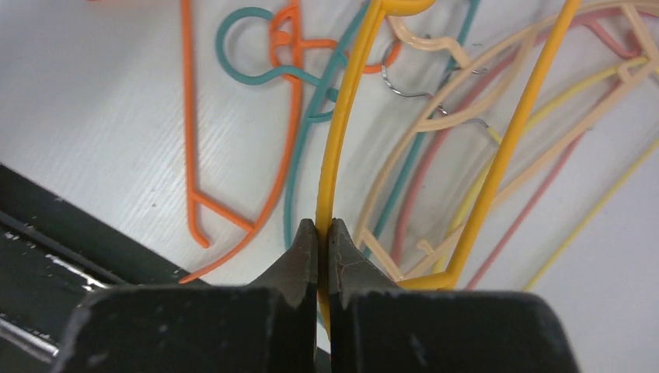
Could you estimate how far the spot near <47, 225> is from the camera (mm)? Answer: 271mm
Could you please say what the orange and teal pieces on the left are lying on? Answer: They are lying on a pale, whitish surface.
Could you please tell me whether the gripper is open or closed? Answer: Closed, gripping something
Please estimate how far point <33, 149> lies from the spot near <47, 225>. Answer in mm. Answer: 62mm
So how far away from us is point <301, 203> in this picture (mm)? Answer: 291mm
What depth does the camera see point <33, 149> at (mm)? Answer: 263mm
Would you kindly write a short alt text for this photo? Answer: A black gripper holds a yellow-orange, hanger-like frame above a pale surface strewn with colourful hanger-like pieces.
